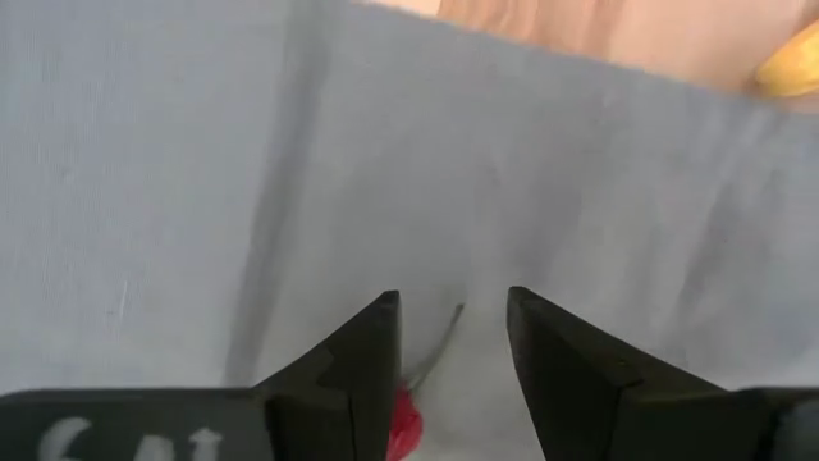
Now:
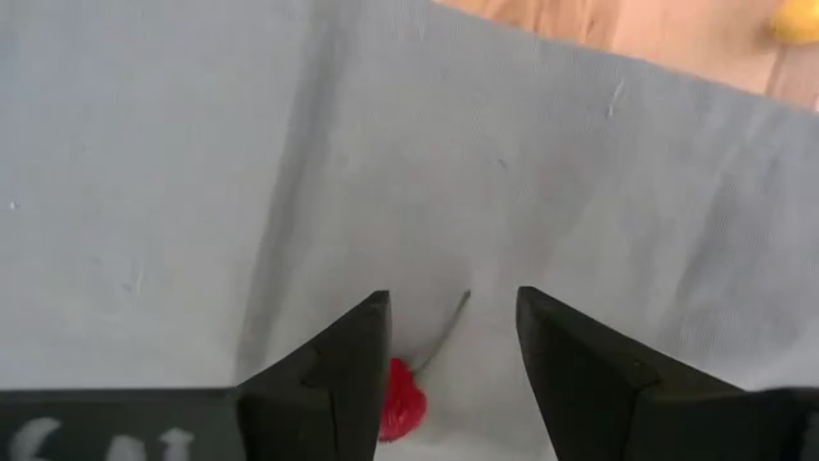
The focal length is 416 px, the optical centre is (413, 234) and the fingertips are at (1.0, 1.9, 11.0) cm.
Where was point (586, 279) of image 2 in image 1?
[583, 293]
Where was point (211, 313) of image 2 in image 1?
[199, 327]
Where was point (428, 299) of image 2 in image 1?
[422, 316]
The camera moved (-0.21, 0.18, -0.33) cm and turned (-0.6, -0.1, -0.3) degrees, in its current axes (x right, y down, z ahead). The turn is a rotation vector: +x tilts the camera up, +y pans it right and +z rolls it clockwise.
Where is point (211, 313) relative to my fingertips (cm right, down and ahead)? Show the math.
Match in image 1: (199, 327)
Lens distortion: small, but the point shifts too little to triangulate reliably
Depth ≈ 13.3 cm
Right of the camera = (x − centre x) × depth / focal length = (211 − 413) × 13.3 / 416 = -6.5 cm
Down from the camera = (y − centre y) × depth / focal length = (313 − 234) × 13.3 / 416 = 2.5 cm
Offset = (right, down, depth) − fingertips = (-6.5, 2.5, 13.3) − (1.0, 1.9, 11.0) = (-7.5, 0.6, 2.3) cm
Would the fingertips close on that exact spot? no
